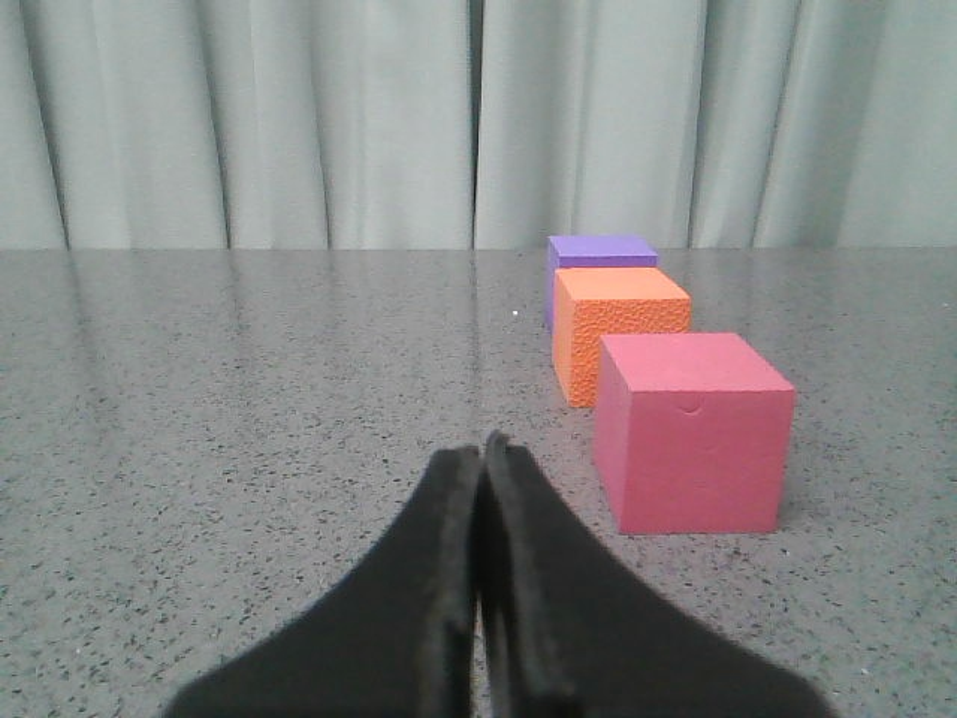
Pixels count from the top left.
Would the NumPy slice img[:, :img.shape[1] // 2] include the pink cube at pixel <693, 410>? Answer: no
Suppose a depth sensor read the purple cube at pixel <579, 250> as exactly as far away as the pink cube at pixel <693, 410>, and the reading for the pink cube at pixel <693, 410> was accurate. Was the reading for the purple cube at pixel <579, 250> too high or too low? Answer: too low
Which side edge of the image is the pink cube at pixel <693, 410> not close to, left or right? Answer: left
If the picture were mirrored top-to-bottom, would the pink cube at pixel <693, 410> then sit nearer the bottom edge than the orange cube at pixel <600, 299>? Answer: no
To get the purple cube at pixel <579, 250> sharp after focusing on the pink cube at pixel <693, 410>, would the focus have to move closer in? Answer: no
